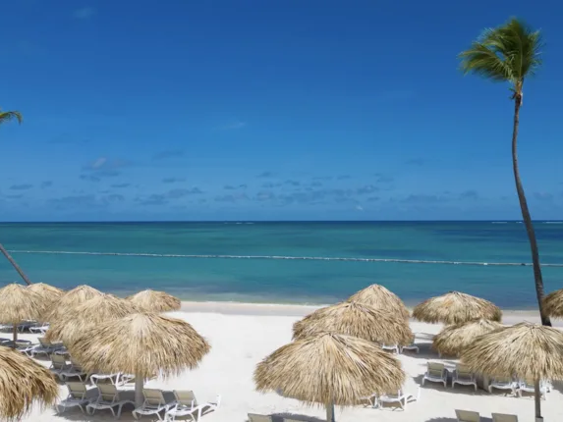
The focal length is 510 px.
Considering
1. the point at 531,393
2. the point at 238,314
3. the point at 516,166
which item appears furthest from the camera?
the point at 238,314

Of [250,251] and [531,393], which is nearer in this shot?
[531,393]

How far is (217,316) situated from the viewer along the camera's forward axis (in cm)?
1627

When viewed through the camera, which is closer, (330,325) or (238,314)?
(330,325)

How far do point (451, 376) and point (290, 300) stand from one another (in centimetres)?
1319

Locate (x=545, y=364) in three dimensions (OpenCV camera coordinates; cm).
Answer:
(337, 196, 647)

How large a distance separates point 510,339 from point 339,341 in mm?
2384

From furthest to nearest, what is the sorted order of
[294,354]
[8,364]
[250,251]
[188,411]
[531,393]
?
[250,251], [531,393], [188,411], [294,354], [8,364]

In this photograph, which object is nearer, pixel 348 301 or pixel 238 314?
pixel 348 301

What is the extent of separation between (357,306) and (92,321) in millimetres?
5110

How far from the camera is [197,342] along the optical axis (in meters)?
8.16

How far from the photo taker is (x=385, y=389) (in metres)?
6.30

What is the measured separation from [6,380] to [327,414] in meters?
3.99

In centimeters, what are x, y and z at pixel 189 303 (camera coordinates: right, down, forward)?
(-378, 380, 2065)

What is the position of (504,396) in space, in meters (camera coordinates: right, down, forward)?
(4.02, 3.36, 9.14)

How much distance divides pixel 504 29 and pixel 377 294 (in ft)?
22.9

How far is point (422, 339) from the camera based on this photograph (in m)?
13.7

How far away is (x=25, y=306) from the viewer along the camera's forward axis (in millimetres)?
11627

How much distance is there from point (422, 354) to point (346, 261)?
1158 inches

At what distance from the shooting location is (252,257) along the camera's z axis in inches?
1638

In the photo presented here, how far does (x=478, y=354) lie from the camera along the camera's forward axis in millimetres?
7017

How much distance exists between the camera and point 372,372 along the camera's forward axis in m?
6.28

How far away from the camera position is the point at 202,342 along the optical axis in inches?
327
